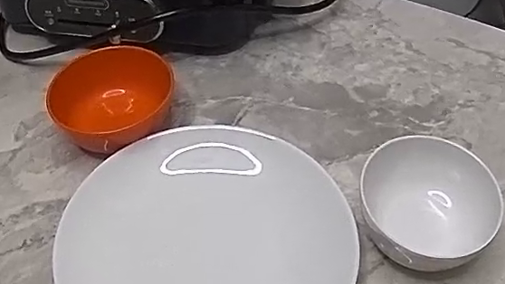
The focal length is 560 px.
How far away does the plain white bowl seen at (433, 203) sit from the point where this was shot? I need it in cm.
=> 42.2 centimeters from the camera.
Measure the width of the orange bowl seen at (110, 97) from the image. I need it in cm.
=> That'd be about 10.8 centimeters.
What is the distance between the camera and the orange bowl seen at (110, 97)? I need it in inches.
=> Roughly 19.3 inches.
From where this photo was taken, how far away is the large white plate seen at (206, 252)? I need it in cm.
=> 40.8 centimeters, roughly.
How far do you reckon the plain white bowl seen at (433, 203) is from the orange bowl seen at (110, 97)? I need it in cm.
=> It's about 29.2 centimeters.
